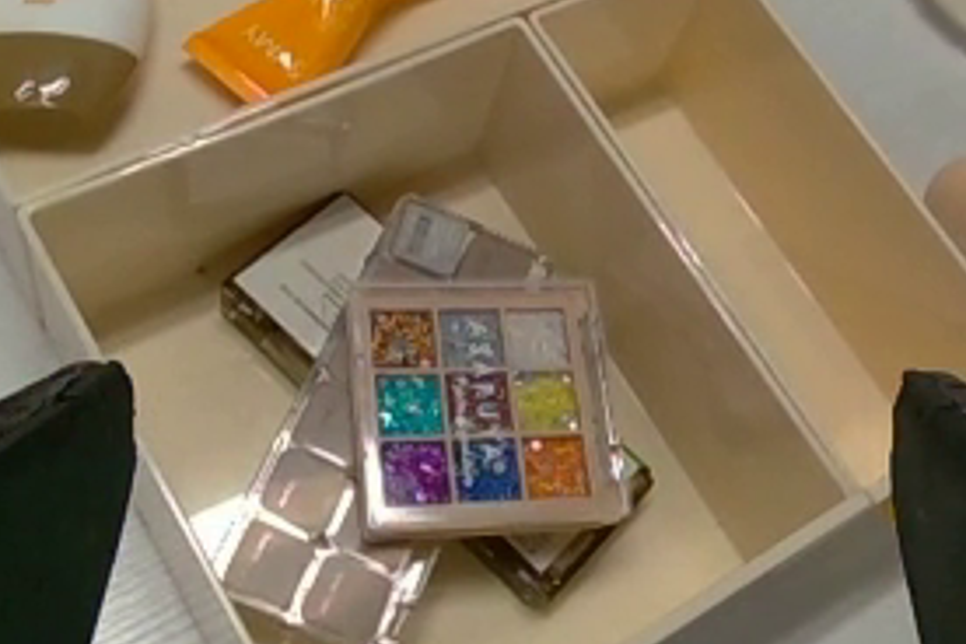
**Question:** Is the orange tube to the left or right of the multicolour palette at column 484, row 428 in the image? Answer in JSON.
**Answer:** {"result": "left"}

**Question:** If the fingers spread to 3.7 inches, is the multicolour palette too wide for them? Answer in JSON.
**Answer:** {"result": false}

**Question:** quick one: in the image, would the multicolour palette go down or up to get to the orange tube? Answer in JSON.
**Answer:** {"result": "up"}

